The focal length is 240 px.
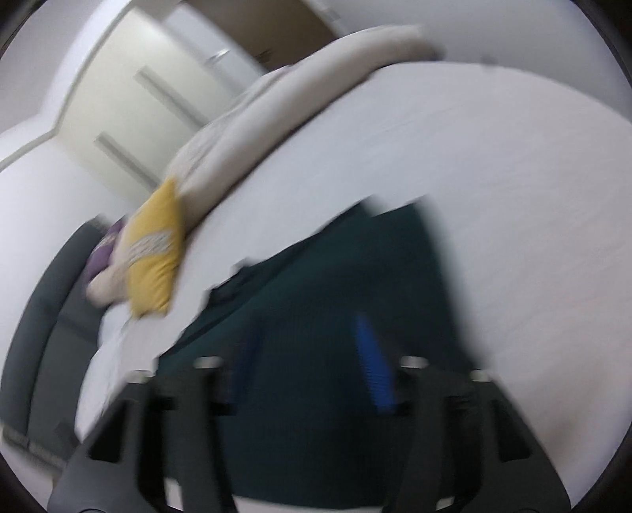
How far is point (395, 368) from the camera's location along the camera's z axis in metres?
0.079

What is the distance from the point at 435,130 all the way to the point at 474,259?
0.166 m

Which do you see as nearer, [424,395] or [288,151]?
[424,395]

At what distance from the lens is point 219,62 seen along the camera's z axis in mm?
1572

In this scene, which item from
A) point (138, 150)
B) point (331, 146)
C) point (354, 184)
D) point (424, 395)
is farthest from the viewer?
point (138, 150)

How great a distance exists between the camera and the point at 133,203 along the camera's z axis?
219.4 cm

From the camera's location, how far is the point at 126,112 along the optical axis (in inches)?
60.58

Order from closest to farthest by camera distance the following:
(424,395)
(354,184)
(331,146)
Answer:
(424,395)
(354,184)
(331,146)

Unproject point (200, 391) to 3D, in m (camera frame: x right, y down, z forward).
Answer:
(-0.035, 0.044, 0.063)

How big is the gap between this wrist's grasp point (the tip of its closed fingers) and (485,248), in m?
0.134

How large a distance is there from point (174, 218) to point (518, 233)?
2.364 feet

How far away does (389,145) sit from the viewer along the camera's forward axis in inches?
10.56

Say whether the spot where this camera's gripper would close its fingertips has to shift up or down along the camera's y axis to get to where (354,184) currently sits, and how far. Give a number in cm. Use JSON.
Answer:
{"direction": "up", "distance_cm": 11.9}

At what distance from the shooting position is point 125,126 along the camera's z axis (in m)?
1.621

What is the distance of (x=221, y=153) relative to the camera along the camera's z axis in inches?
20.96

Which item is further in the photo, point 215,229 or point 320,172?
point 215,229

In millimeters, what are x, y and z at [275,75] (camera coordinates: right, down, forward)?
(-135, -697, 750)

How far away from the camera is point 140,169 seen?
6.446 feet

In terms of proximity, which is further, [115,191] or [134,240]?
[115,191]

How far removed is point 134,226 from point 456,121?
0.742 meters

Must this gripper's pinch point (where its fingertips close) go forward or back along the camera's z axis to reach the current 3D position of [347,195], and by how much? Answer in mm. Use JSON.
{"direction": "forward", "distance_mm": 143}

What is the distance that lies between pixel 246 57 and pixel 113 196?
2.089m

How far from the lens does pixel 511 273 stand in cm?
12.2

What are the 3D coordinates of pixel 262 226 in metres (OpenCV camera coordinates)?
(-0.076, -0.045, 0.380)

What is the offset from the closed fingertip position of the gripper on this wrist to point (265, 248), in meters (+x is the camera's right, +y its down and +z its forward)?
(-0.065, -0.045, 0.209)

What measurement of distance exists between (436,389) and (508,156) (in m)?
0.213

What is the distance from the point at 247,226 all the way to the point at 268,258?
0.471 ft
